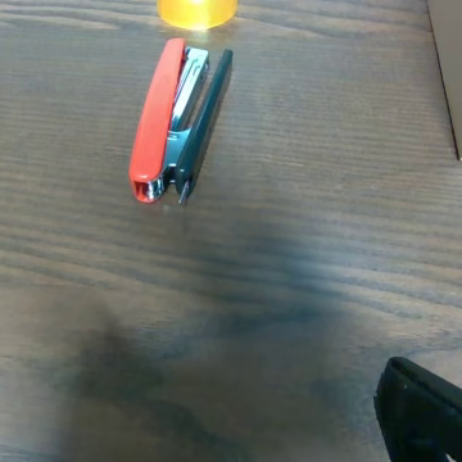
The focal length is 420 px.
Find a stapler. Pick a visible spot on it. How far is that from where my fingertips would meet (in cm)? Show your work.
Where the fingertips would meet: pixel (176, 379), depth: about 9.5 cm
Stapler: pixel (170, 141), depth: about 20.4 cm
Ahead = object depth - fingertip depth = 20.4 - 9.5 = 10.9 cm
Right of the fingertips: about -0.4 cm
Down from the fingertips: about -7.8 cm
Distance = sqrt(ahead^2 + right^2 + down^2) = sqrt(10.9^2 + (-0.4)^2 + (-7.8)^2) = 13.4 cm
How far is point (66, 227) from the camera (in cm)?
20.5
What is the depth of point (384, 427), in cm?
9.3
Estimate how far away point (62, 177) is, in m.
0.220
